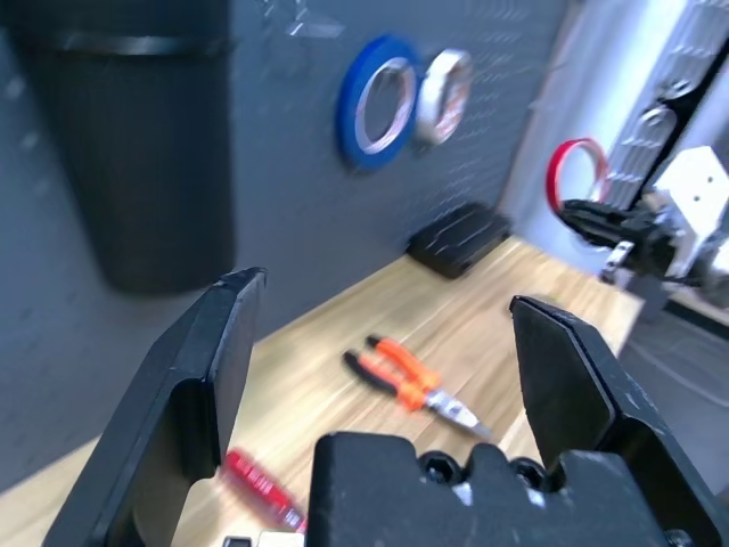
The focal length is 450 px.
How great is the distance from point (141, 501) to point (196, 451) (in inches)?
0.76

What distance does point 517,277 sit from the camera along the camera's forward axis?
649 millimetres

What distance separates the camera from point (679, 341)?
61.40 inches

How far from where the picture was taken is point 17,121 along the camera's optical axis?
8.33 inches

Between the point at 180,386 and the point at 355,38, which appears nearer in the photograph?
the point at 180,386

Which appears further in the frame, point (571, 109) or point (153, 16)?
point (571, 109)

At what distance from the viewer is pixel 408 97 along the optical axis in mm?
432

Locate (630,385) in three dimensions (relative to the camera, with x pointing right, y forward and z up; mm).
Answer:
(51, 83, -20)

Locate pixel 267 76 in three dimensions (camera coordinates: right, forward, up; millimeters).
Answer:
(-65, 309, 139)

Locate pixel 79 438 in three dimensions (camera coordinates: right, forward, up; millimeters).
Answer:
(-206, 327, -118)

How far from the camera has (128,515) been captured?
6.1 centimetres

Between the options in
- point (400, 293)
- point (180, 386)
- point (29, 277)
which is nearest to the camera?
point (180, 386)

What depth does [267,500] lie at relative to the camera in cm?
31.9

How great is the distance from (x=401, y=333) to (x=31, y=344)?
1.119 feet

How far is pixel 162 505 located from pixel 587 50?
0.97 metres

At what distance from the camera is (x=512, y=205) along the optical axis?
1.09 metres

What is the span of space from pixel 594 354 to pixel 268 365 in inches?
15.04

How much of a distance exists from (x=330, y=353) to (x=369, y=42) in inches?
11.50

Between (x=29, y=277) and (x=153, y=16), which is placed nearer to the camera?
(x=153, y=16)

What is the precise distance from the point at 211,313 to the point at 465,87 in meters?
0.48

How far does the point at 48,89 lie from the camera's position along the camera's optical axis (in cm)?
14.7

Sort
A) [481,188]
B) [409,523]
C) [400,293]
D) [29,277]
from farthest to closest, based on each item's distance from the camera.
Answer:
[481,188] > [400,293] > [29,277] > [409,523]

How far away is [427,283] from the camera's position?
1.951 ft
